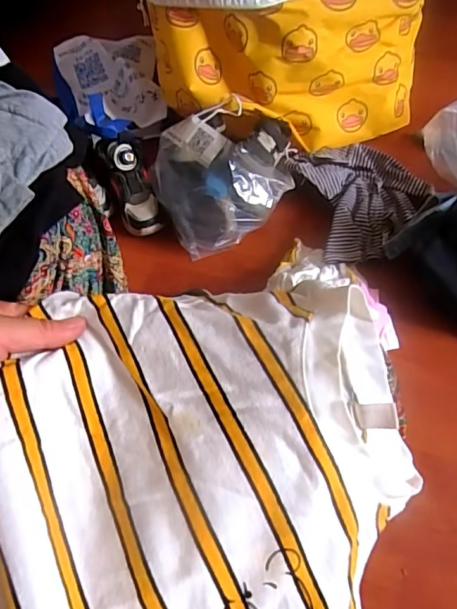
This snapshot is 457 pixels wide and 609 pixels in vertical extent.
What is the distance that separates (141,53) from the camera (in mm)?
1131

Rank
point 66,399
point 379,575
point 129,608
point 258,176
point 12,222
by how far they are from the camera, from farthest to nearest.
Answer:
1. point 258,176
2. point 379,575
3. point 12,222
4. point 66,399
5. point 129,608

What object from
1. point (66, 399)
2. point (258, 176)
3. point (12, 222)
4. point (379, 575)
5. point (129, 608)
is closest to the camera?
point (129, 608)

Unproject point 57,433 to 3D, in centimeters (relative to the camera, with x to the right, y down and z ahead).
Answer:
(-9.2, 6.9, 26.1)

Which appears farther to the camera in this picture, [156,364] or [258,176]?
[258,176]

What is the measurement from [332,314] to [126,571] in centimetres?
17.0

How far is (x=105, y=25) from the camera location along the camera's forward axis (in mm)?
1230

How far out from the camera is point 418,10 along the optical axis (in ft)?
3.004

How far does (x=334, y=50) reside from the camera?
86.9cm

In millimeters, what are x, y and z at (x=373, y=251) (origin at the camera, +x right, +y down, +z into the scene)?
(251, -91, 838)

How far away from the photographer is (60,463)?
0.844 ft

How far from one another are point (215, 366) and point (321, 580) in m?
0.122

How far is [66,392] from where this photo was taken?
270 millimetres

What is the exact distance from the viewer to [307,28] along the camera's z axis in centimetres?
82.9

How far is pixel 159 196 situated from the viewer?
2.900 ft

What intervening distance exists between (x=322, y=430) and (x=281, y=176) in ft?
2.292

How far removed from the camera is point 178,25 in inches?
33.93

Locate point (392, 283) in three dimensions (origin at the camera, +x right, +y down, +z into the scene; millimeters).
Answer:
(258, -33, 763)

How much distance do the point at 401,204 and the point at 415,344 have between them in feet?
0.931

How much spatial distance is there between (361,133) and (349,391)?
34.61 inches

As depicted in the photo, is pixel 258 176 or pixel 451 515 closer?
pixel 451 515

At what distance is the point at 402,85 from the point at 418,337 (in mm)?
557

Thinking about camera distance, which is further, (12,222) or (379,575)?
(379,575)
